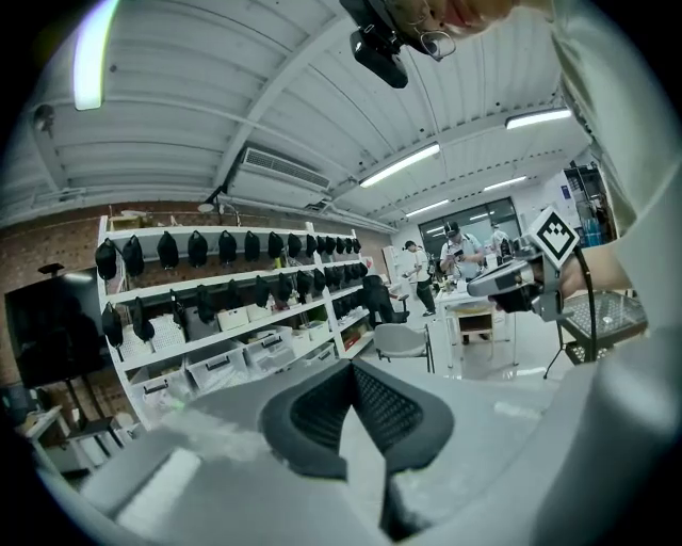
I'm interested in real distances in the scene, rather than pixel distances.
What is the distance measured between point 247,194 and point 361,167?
1662 millimetres

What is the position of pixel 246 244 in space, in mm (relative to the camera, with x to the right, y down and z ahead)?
(-791, -258, 1188)

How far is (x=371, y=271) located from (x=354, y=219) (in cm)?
123.4

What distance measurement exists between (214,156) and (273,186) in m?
0.753

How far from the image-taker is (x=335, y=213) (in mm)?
2812

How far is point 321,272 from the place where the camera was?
1.777m

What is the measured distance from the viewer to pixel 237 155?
4.245ft

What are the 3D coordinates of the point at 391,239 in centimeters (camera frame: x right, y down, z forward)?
(155.8, -120.2, 505.0)

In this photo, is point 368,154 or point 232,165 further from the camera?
point 368,154

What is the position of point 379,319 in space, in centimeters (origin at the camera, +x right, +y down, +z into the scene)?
(48.1, 57.4, 207.5)

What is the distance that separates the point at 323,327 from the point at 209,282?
1200 millimetres

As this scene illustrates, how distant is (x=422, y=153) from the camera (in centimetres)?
151.0

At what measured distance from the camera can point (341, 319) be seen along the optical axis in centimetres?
194.4

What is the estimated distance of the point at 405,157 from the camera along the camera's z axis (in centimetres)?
161.5

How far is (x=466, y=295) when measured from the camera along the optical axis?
48.43 inches

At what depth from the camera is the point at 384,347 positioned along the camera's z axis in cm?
122.7

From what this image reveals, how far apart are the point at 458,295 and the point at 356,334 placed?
1.544 metres

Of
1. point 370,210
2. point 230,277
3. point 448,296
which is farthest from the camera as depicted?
point 370,210

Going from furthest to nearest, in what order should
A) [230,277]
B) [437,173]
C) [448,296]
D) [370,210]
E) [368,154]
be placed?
[370,210] > [437,173] > [368,154] > [448,296] > [230,277]

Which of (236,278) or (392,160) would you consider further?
(392,160)

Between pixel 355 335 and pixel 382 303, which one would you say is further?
pixel 355 335

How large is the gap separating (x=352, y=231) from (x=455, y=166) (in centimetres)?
236.6

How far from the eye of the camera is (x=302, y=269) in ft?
5.365
